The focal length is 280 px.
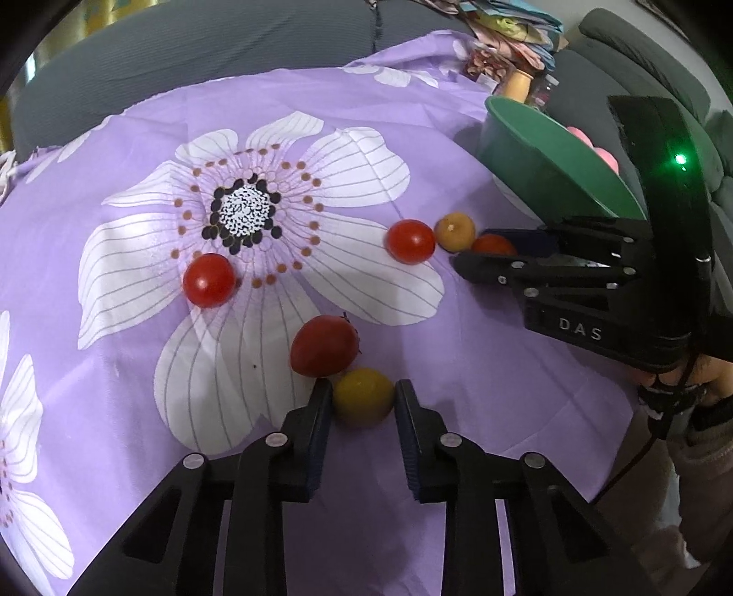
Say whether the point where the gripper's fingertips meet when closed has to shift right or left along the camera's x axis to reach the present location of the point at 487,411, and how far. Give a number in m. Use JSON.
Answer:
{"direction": "right", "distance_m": 0.062}

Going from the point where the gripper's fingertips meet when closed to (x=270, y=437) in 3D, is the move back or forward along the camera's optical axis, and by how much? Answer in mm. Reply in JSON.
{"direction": "back", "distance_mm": 53}

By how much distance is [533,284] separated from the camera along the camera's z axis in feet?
0.387

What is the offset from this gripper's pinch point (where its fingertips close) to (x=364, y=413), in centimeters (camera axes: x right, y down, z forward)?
(0.0, 0.4, -2.5)

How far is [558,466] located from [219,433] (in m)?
0.161

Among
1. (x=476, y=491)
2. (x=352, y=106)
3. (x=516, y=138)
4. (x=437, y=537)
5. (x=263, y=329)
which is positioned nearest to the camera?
(x=476, y=491)

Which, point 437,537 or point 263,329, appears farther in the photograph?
point 263,329

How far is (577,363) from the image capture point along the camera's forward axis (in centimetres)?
14.4

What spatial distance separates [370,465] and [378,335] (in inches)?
2.51

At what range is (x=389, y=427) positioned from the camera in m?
0.119

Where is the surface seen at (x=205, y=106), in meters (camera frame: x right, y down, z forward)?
(-0.186, -0.243, 0.223)

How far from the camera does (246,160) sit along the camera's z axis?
15.0 centimetres

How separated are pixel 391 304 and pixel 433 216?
77mm

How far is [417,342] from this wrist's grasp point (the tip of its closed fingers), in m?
0.037

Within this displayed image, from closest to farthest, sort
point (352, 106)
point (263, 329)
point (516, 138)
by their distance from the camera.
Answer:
point (263, 329) → point (516, 138) → point (352, 106)

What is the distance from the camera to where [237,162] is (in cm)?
14.8

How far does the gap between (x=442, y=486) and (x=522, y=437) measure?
0.273 feet

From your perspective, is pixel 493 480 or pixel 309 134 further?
pixel 309 134

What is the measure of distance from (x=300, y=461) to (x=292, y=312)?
0.083m

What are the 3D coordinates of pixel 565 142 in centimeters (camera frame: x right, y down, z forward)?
(24.9, -21.5, 23.6)

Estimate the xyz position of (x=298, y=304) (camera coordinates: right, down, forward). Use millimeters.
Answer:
(-34, -6, 143)

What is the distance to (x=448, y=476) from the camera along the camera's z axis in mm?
66

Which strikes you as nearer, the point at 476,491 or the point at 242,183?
the point at 476,491

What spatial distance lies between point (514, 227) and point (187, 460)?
0.736 ft

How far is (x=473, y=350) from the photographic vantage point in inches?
5.74

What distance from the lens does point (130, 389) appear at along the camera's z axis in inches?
3.26

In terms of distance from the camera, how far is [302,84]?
27.9 centimetres
